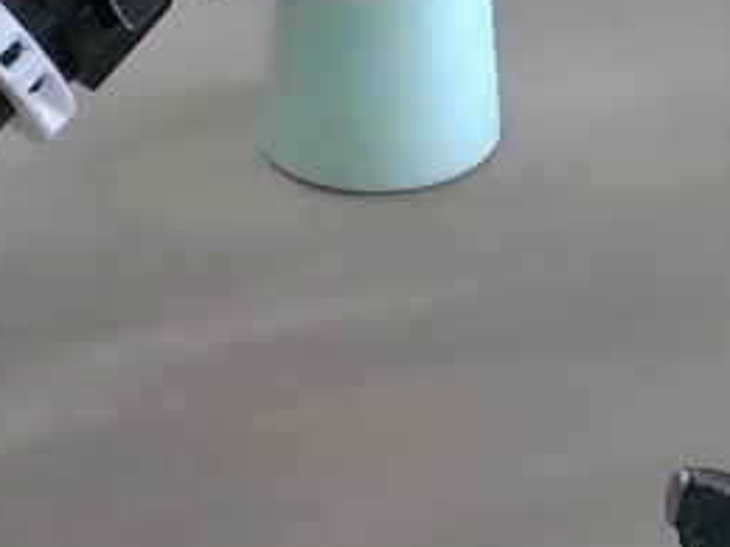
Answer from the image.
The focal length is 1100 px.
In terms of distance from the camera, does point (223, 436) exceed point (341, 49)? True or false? false
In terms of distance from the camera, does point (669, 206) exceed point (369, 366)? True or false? true
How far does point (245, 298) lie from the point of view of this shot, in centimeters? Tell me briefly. Maybe 31.4 cm.
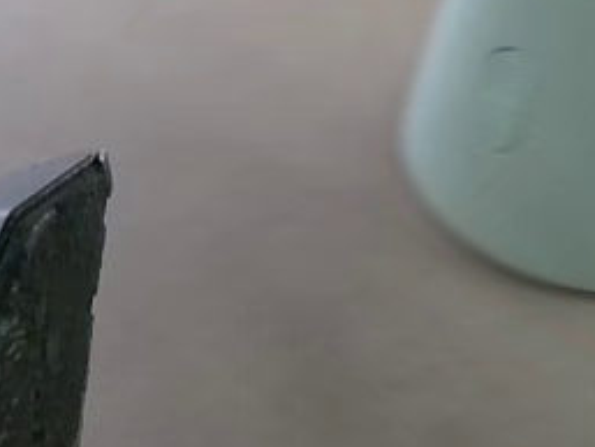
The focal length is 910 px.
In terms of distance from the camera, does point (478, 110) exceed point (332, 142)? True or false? false
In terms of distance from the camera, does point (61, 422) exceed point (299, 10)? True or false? false
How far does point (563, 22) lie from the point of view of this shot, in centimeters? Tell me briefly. Maybe 16.2 cm.
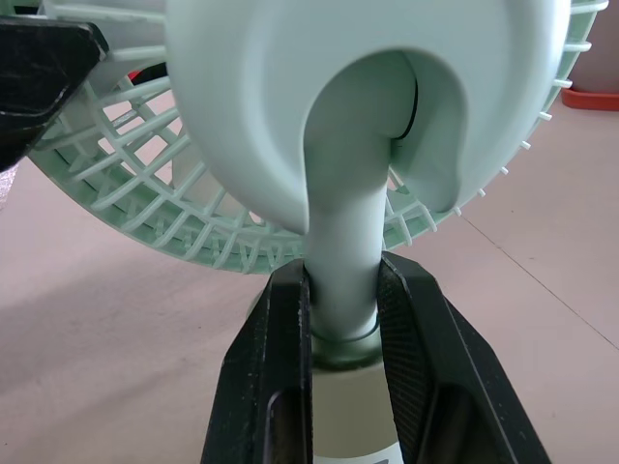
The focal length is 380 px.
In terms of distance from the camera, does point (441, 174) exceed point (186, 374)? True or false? false
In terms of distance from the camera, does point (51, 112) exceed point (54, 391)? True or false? false
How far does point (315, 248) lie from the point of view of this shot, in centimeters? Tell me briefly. Maybe 7.8 cm.
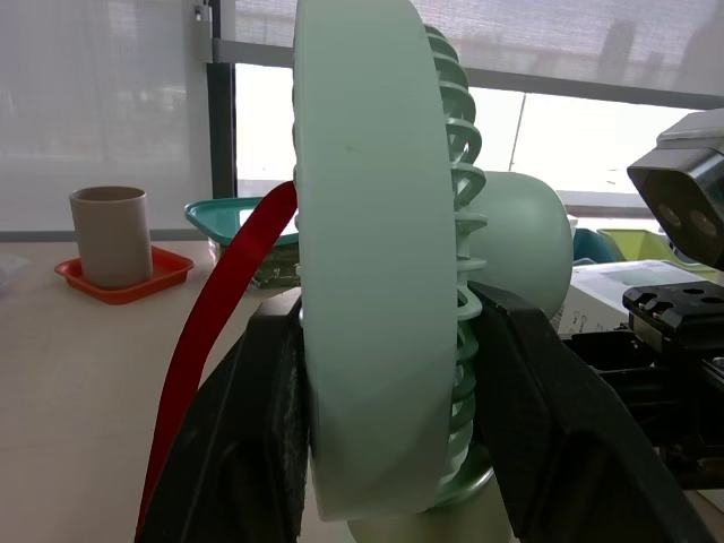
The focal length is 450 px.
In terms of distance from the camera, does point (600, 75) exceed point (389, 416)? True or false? true
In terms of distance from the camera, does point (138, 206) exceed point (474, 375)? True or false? true
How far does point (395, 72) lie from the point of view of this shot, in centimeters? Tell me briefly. Maybe 7.1 cm.
